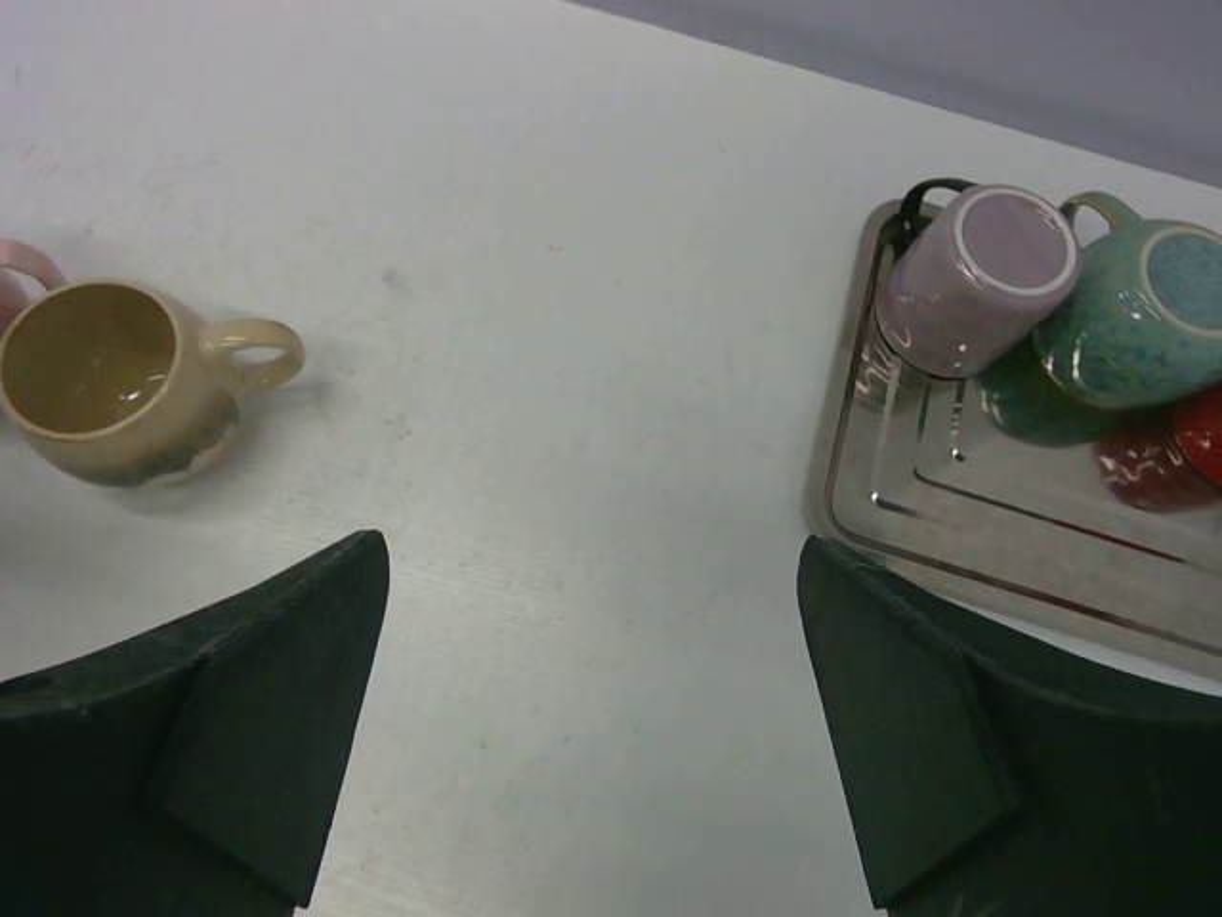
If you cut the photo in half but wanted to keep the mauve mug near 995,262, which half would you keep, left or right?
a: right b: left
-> a
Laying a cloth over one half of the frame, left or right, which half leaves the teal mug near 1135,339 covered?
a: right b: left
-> a
